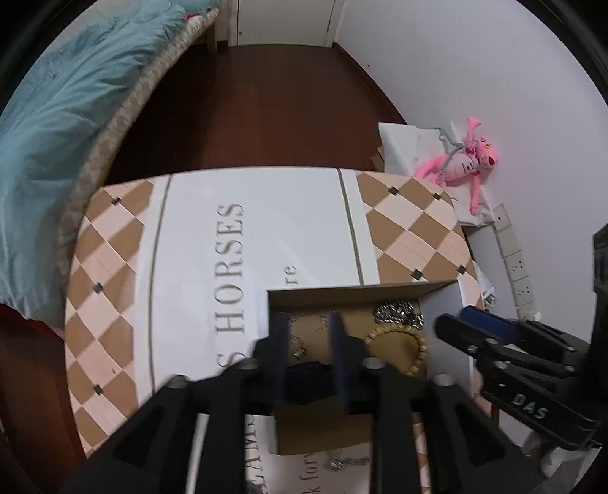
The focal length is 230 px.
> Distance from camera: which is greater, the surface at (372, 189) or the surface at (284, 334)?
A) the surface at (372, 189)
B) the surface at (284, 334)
A) the surface at (372, 189)
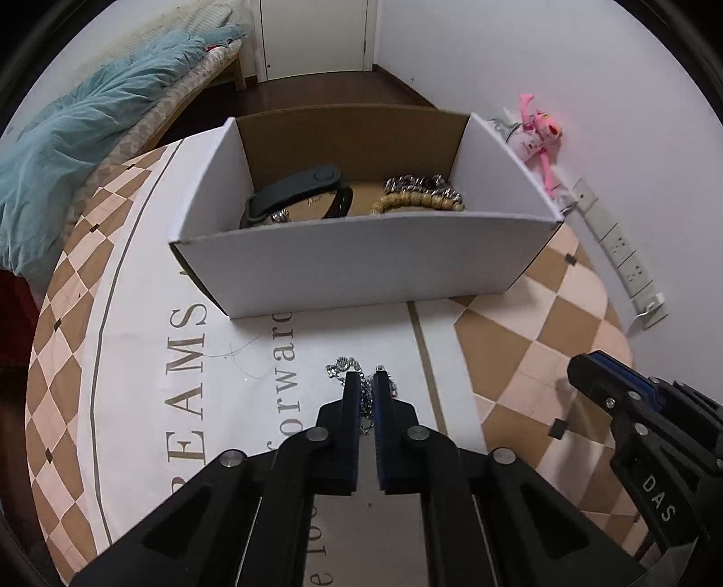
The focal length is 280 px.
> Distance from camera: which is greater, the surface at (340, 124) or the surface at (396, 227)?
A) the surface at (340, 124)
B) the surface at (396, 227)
A) the surface at (340, 124)
